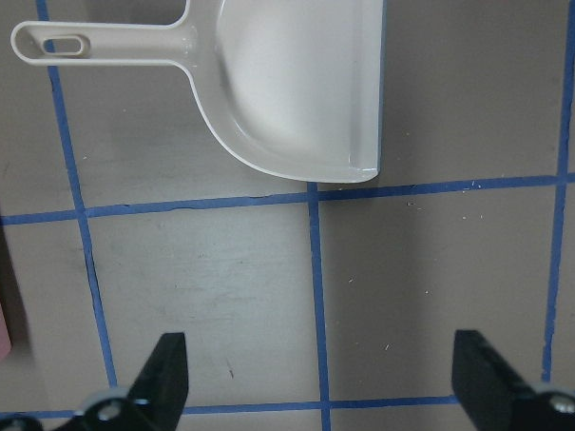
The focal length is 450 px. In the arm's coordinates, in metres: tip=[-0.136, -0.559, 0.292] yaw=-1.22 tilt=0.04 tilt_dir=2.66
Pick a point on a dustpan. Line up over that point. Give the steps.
Dustpan: pixel (290, 86)
Going straight down, the gripper lands at: (315, 197)
Error right in the picture: about -0.022 m
Error up in the picture: about 0.106 m
Picture right, in the arm's axes = (cos(yaw), sin(yaw)) = (cos(-1.22), sin(-1.22)) = (0.344, -0.939)
Picture up, in the arm's axes = (-sin(yaw), cos(yaw)) = (0.939, 0.344)
Move = error right * picture right + error up * picture up = -0.022 * (0.344, -0.939) + 0.106 * (0.939, 0.344) = (0.092, 0.057) m
Goal = tip + move = (-0.136, -0.559) + (0.092, 0.057) = (-0.044, -0.502) m
Length of the move = sqrt(0.092^2 + 0.057^2) = 0.108 m
Lined up already (within 0.02 m)? 0.108 >= 0.02, so no
